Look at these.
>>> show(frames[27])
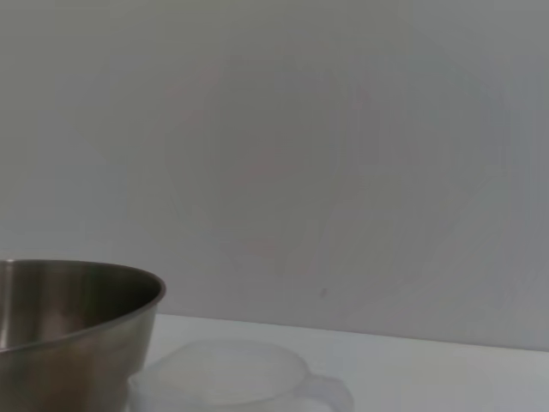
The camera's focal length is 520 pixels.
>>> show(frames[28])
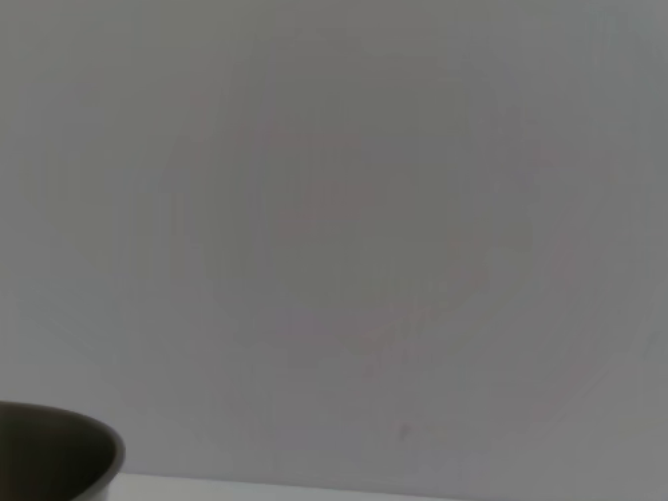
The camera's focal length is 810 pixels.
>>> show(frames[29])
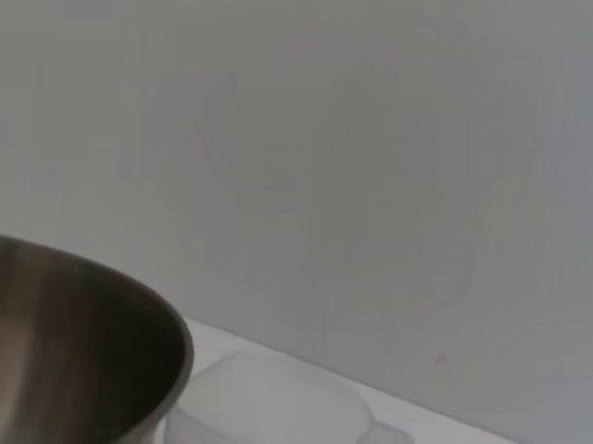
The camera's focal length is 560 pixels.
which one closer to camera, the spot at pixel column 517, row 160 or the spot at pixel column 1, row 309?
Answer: spot at pixel column 1, row 309
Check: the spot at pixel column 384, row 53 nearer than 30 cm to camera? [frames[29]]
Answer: no
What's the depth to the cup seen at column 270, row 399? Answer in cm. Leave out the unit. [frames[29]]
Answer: 36.3
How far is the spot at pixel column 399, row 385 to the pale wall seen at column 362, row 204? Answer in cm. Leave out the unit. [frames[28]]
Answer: 11.2
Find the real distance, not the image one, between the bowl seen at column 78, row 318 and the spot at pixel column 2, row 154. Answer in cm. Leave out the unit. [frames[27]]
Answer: 29.1
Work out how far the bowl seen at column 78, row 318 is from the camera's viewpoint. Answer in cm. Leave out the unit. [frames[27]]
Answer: 36.3
